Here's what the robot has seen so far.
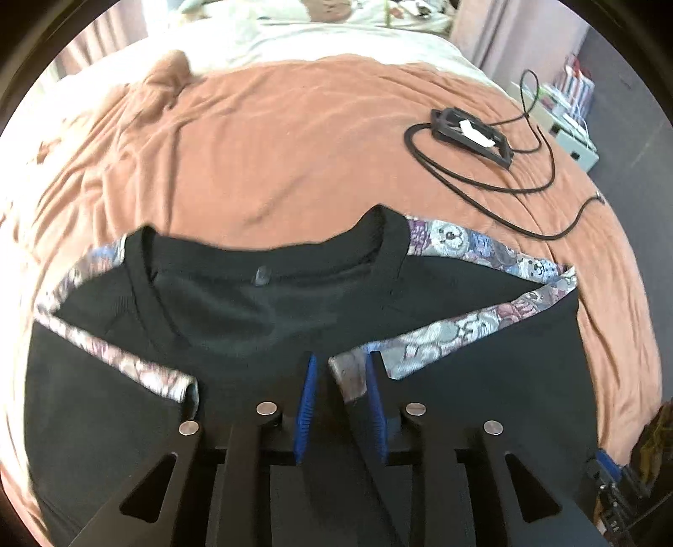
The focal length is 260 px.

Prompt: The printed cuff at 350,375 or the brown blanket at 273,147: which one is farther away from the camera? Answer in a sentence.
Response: I think the brown blanket.

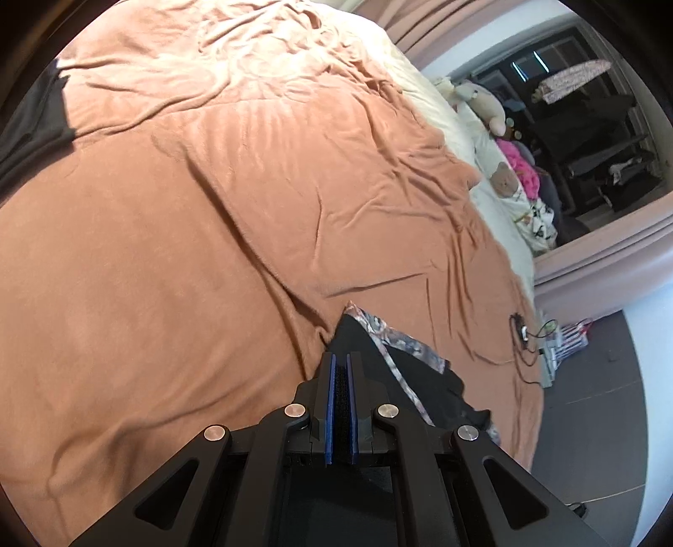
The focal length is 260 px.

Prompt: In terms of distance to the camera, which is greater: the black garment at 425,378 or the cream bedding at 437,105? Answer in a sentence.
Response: It would be the cream bedding.

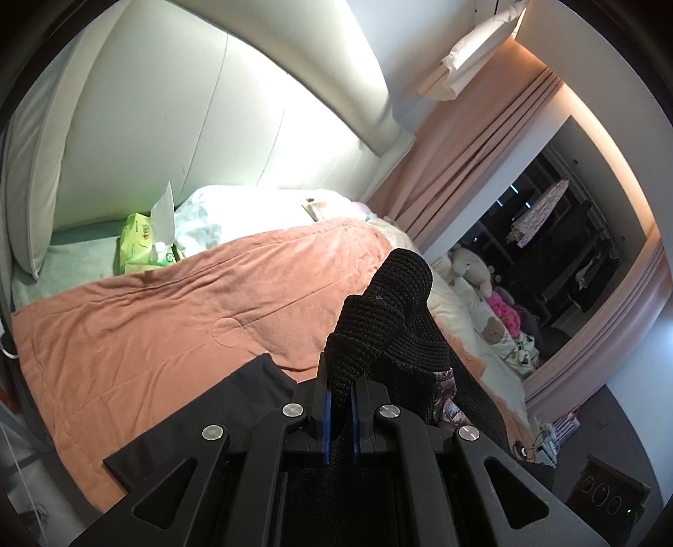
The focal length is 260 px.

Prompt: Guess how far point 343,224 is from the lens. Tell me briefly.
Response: Looks like 70.9 centimeters.

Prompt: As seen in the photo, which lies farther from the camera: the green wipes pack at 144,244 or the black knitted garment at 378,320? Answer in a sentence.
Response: I think the green wipes pack.

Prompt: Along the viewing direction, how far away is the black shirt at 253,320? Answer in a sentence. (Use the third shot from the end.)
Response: It's 15.8 centimeters away.

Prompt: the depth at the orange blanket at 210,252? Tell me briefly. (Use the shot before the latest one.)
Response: Depth: 19.1 centimeters.

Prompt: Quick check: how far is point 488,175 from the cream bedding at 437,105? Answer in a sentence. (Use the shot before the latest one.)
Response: The distance is about 74.3 centimeters.

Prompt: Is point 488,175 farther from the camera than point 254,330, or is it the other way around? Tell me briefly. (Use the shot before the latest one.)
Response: Point 488,175, I'd say.

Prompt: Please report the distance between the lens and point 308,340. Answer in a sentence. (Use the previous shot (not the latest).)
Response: It's 21.9 centimeters away.

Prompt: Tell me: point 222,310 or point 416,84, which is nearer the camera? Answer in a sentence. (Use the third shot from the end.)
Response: Point 222,310 is nearer.

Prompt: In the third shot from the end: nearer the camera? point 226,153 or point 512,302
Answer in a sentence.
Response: It's point 512,302.

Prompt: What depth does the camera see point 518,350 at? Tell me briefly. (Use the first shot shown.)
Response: Close to 15.0 centimeters.

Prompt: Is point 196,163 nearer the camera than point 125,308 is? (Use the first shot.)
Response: no

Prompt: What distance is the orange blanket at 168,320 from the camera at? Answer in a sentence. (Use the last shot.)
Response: The camera is 33.8 centimeters from the orange blanket at 168,320.

